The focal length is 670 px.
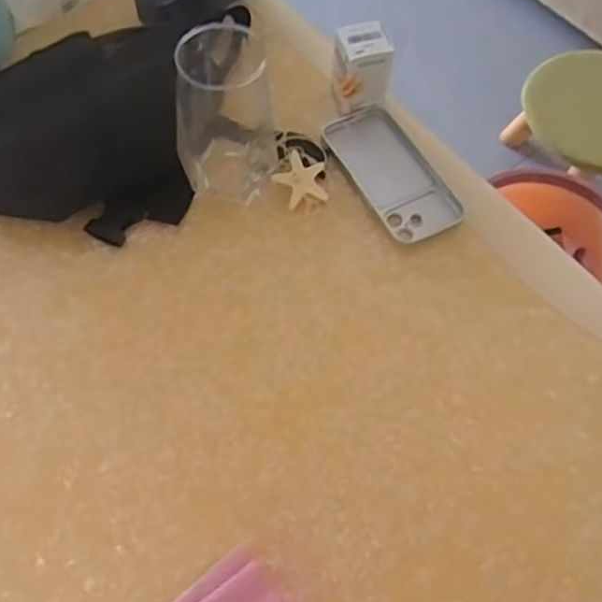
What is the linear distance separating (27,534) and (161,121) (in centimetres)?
36.4

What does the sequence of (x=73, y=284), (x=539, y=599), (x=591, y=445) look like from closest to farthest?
(x=539, y=599)
(x=591, y=445)
(x=73, y=284)

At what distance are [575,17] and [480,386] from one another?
46.44 inches

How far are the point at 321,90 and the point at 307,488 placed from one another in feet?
1.338

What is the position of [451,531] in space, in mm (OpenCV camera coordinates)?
(106, 164, 485)

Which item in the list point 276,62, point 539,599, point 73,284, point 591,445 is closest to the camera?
point 539,599

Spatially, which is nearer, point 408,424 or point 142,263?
point 408,424

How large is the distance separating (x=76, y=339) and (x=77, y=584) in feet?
0.626

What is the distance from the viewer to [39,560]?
1.552ft

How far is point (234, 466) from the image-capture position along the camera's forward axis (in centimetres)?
50.5

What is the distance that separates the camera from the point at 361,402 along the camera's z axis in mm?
527

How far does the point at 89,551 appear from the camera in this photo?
0.475 m

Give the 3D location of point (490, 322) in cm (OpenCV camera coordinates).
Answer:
(15.7, 1.7, 56.1)

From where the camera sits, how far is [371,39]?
61.2 centimetres

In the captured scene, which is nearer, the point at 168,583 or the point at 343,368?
the point at 168,583

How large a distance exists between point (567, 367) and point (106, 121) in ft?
1.490

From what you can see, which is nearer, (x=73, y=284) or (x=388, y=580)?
(x=388, y=580)

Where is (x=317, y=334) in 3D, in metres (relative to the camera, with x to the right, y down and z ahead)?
(0.013, 0.027, 0.557)

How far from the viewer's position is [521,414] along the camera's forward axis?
1.720 feet

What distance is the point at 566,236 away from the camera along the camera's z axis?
935 mm

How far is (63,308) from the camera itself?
56.9cm

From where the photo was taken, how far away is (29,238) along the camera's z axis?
607 mm

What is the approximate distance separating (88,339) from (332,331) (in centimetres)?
20.5
